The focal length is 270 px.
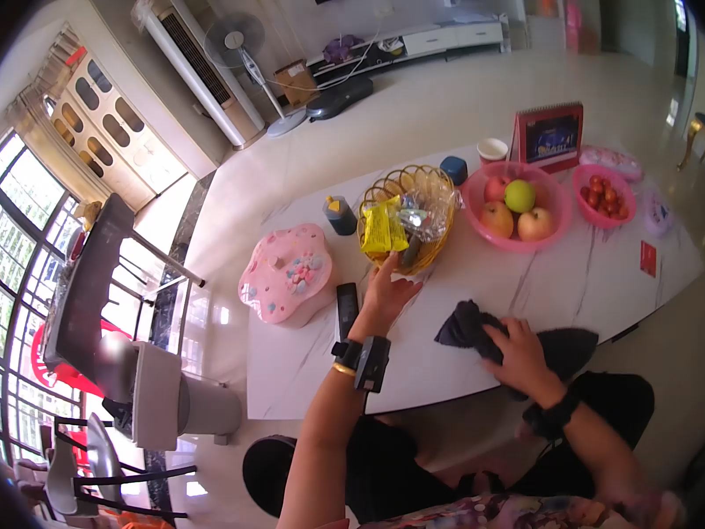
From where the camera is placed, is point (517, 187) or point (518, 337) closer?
point (518, 337)

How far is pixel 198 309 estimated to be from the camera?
13.363 feet

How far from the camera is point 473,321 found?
0.404 metres

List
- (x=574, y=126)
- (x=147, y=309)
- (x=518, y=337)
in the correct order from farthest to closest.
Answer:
(x=147, y=309)
(x=574, y=126)
(x=518, y=337)

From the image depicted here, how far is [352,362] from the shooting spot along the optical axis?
0.337 metres

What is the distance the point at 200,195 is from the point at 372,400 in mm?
2302

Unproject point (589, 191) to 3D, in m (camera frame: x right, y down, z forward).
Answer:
(0.521, -0.162, 0.411)

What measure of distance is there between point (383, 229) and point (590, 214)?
0.461 m

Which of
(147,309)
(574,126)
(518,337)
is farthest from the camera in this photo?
(147,309)

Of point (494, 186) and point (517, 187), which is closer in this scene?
point (517, 187)

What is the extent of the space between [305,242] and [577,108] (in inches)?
27.88

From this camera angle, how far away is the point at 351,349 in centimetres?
34.6

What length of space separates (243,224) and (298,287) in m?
1.306

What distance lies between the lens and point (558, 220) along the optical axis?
16.46 inches

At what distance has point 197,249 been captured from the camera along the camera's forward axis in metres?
1.616

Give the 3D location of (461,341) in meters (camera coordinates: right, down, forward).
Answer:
(0.181, 0.129, 0.416)

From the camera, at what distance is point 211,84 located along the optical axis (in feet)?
5.242

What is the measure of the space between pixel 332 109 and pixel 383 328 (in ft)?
6.227

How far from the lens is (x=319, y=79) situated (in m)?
2.039

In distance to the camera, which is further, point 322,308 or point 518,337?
point 322,308

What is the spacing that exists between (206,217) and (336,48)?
176.4 cm

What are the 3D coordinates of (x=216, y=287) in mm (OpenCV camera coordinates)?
(-752, 126, 1357)

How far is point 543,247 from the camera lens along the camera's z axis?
0.446 m
